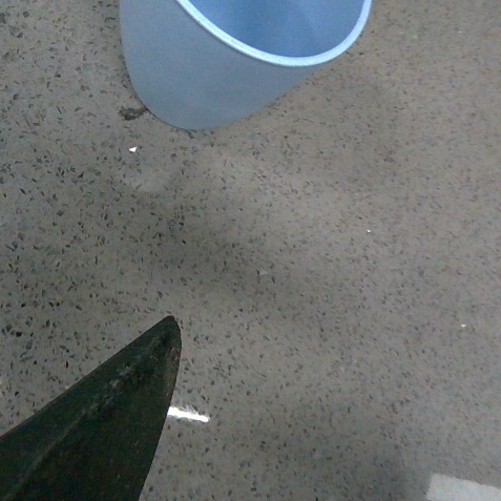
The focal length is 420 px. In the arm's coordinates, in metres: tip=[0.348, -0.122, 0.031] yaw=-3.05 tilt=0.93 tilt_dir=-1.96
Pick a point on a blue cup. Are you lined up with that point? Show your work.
Blue cup: pixel (207, 62)
Where the gripper would land if it went straight down: (191, 350)
Error right in the picture ≈ -0.035 m (measured parallel to the ground, though from here the point appears right of the landing spot)
Error up in the picture ≈ 0.082 m
Picture right, in the arm's axes = (cos(yaw), sin(yaw)) = (cos(-3.05), sin(-3.05)) = (-0.996, -0.091)
Picture up, in the arm's axes = (-sin(yaw), cos(yaw)) = (0.091, -0.996)
Move = error right × picture right + error up × picture up = -0.035 × (-0.996, -0.091) + 0.082 × (0.091, -0.996) = (0.042, -0.078) m
Goal = tip + move = (0.348, -0.122) + (0.042, -0.078) = (0.390, -0.200) m
Distance to move = √(0.042² + (-0.078)²) = 0.089 m
Lined up (within 0.02 m)? 0.089 ≥ 0.02, so no
